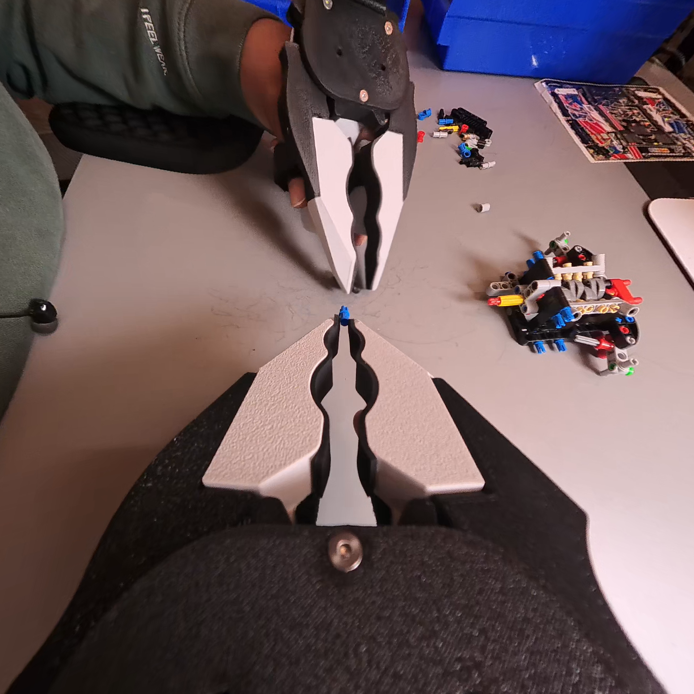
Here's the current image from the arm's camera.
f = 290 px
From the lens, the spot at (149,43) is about 220 millimeters away.
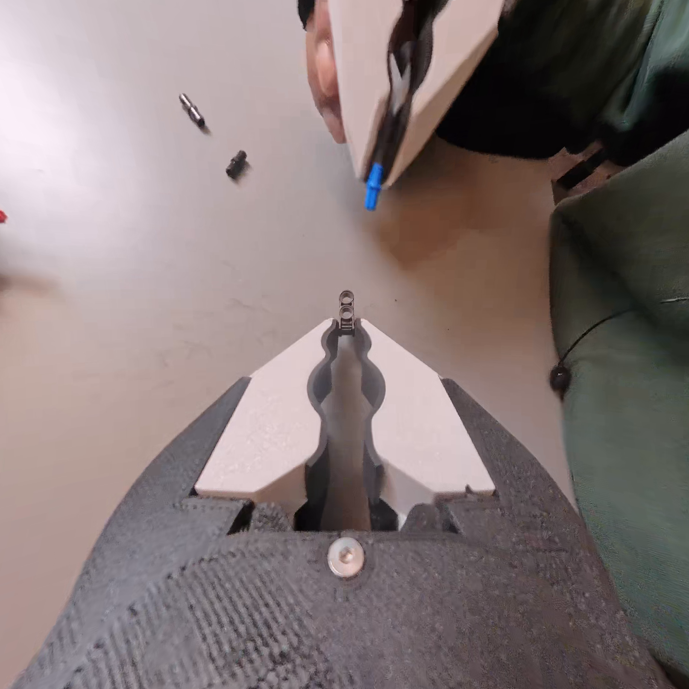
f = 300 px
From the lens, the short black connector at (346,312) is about 150 millimeters away.
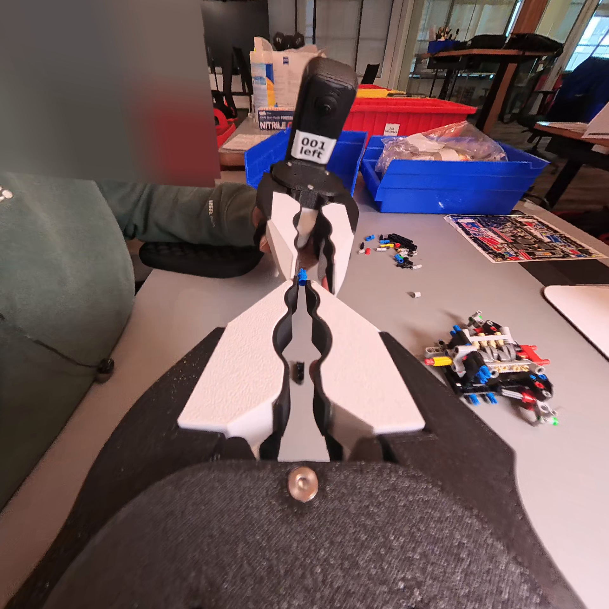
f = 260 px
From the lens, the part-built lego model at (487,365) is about 219 millimeters away.
